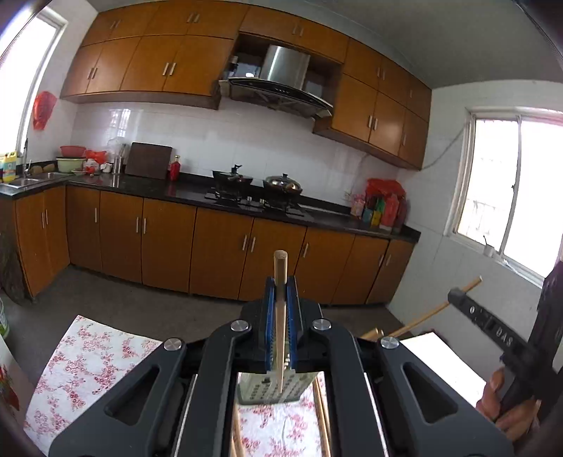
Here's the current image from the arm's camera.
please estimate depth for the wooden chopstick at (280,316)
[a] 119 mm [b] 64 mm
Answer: a
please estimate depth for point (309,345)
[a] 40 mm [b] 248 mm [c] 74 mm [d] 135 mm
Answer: c
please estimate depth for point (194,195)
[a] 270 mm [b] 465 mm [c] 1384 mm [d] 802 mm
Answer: c
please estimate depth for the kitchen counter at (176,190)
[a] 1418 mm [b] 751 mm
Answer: a
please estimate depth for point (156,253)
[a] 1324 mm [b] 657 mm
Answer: a
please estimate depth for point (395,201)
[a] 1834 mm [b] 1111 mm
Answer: a
